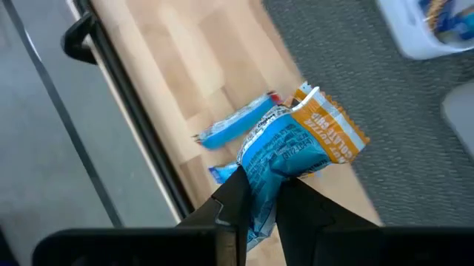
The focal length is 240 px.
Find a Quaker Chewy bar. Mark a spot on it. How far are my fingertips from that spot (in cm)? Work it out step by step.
Where the fingertips would meet: at (261, 177), depth ≈ 11.0 cm
Quaker Chewy bar: at (226, 129), depth ≈ 31.5 cm
Forward = object depth - fingertip depth = 31.5 - 11.0 = 20.5 cm
Right of the fingertips ≈ -2.7 cm
Down from the fingertips ≈ -2.6 cm
Total distance = √(forward² + right² + down²) = √(20.5² + (-2.7)² + (-2.6)²) = 20.8 cm
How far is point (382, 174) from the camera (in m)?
0.288
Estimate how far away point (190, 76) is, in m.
0.350
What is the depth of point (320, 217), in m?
0.062
